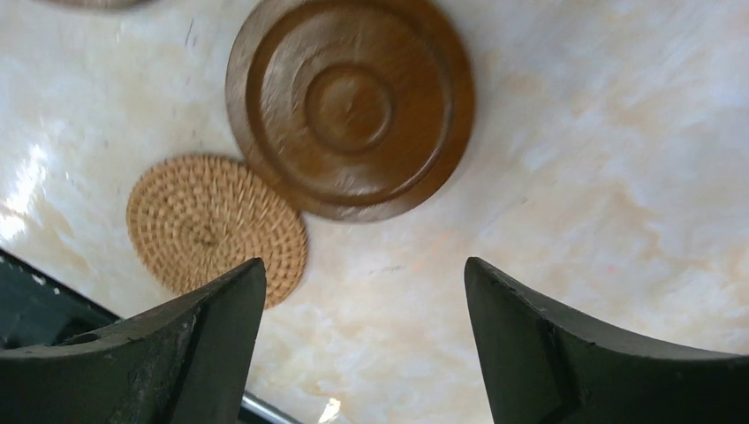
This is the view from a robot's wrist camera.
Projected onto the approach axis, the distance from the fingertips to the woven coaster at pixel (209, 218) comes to 1.9 in.
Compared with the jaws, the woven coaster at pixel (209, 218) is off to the left.
